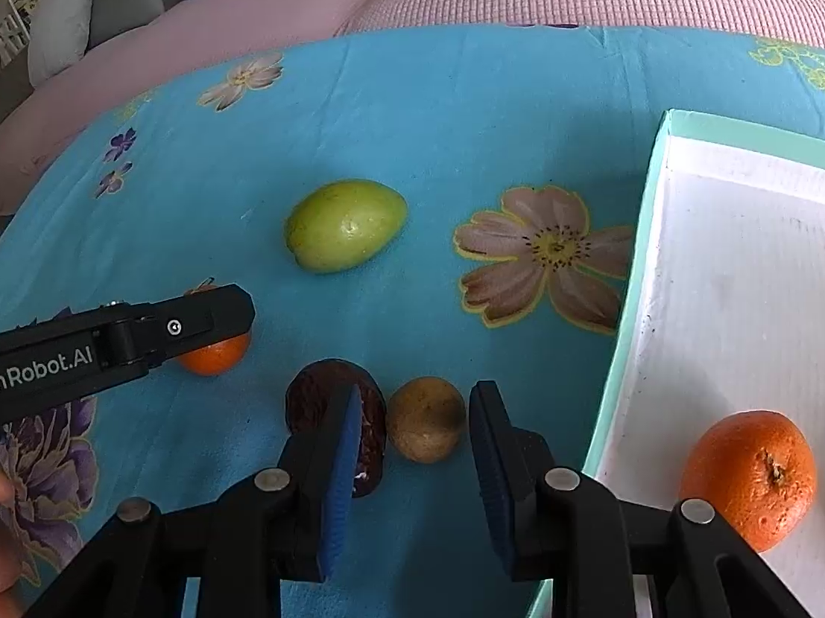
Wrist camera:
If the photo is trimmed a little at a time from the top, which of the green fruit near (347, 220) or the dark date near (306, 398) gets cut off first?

The green fruit

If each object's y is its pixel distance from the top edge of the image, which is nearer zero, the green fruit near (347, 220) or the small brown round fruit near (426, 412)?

The green fruit

